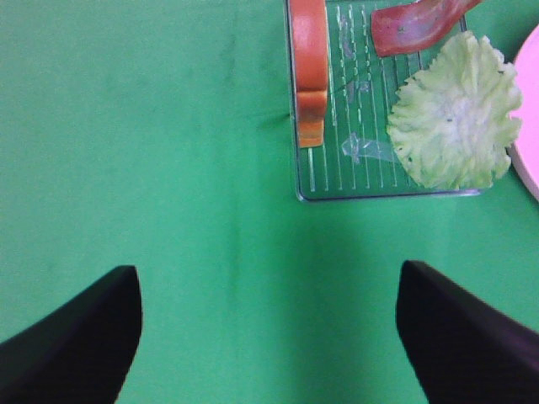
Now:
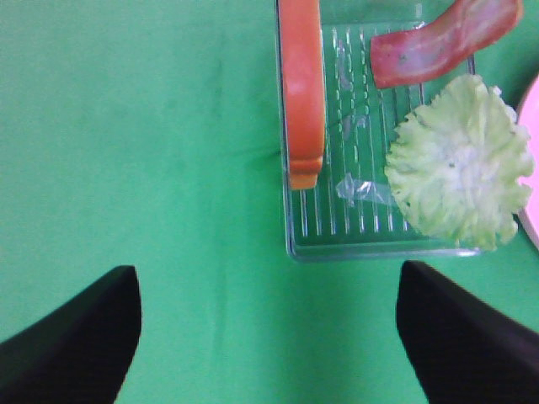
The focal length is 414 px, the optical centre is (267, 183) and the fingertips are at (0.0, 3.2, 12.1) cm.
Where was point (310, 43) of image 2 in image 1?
out of view
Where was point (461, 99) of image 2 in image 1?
[456, 57]
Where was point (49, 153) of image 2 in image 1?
[76, 118]
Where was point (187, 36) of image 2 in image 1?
[203, 15]
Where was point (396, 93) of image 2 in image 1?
[396, 62]
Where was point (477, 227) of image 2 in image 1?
[474, 171]
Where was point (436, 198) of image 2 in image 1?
[436, 151]
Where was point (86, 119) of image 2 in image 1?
[111, 89]
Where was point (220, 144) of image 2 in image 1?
[233, 108]
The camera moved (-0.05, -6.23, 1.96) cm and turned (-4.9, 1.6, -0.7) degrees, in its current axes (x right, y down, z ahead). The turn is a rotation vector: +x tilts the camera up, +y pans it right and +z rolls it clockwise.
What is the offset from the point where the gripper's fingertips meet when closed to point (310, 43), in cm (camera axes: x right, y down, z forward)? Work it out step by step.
In image 1: out of view, so can't triangulate
Depth by eye ≈ 20.4 cm
Right of the camera = (x - centre x) * depth / focal length = (310 - 267) * 20.4 / 414 = 2.1 cm
Down from the camera = (y - centre y) * depth / focal length = (43 - 183) * 20.4 / 414 = -6.9 cm
Offset = (right, down, depth) - fingertips = (2.1, -6.9, 20.4) - (0.0, 3.2, 12.1) = (2.1, -10.1, 8.3) cm
Between the fingers? no
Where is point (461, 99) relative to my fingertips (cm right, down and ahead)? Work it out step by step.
In image 1: (456, 57)
Lens distortion: small
Corrected for the turn = (456, 57) rotated by (4.9, -1.6, 0.7) degrees = (449, 21)
Parallax in y = 21 - 99 = -78 px
Pixels from centre = 21 - 183 = -162 px
Depth = (focal length * move down - pixels from centre * move ahead) / parallax = (414 * (-6.23) - (-162) * 1.96) / (-78) = (-2579.22 - (-317.52)) / (-78) = -2261.7 / (-78) = 29.0 cm
Right of the camera ≈ 13.4 cm
Down from the camera ≈ -5.8 cm
Offset = (right, down, depth) - fingertips = (13.4, -5.8, 29.0) - (0.0, 3.2, 12.1) = (13.4, -9.0, 16.9) cm
Between the fingers? no
